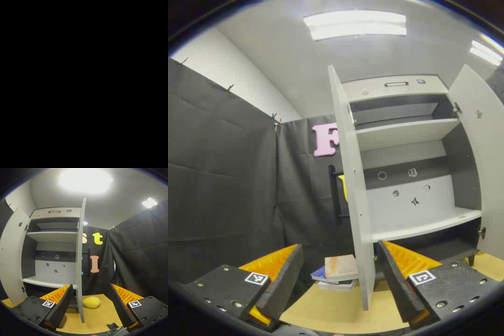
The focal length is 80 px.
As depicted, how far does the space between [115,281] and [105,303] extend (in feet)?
1.590

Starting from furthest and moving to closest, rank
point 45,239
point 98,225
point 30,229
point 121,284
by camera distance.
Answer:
point 98,225 > point 121,284 > point 45,239 > point 30,229

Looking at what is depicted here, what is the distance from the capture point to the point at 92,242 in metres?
1.234

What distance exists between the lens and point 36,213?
22.00 inches

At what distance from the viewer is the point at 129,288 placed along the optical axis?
725 mm

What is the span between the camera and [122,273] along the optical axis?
892mm

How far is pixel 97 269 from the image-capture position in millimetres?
1122

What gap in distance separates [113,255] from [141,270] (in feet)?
1.936

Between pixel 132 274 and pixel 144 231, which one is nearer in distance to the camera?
pixel 144 231

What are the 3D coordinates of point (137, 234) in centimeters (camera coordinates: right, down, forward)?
(65.2, -25.0, 73.2)

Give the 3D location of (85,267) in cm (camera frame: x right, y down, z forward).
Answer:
(2.3, 25.0, 105.9)

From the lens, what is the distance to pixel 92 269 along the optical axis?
3.617ft

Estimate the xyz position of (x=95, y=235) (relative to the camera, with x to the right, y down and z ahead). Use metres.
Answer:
(0.193, -0.333, 1.289)

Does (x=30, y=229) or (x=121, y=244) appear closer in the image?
(x=30, y=229)

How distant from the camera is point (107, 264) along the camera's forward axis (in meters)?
1.178

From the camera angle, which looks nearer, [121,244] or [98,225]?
[121,244]

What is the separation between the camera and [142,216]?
613 mm

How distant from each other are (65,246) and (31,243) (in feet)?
1.257

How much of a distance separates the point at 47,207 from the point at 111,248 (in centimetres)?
117.8

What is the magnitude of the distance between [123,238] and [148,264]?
0.577m

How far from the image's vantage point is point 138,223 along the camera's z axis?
0.697 m

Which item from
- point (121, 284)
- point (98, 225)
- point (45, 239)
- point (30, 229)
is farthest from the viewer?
point (98, 225)

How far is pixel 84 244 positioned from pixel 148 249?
0.905m
